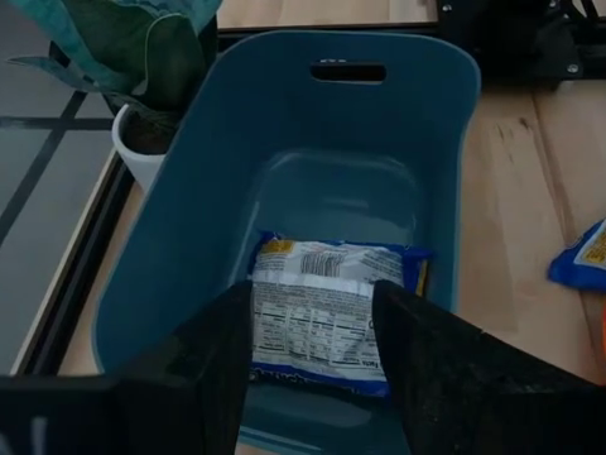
Sideways move to line up with the blue-silver noodle packet at (330, 310), please. In inches, please. Leave out the unit. Count right as positive. 0.7
From the tips of the fingers, how far forward along the approach axis is the blue-silver noodle packet at (330, 310) (inches)? Leave out the unit. 5.1
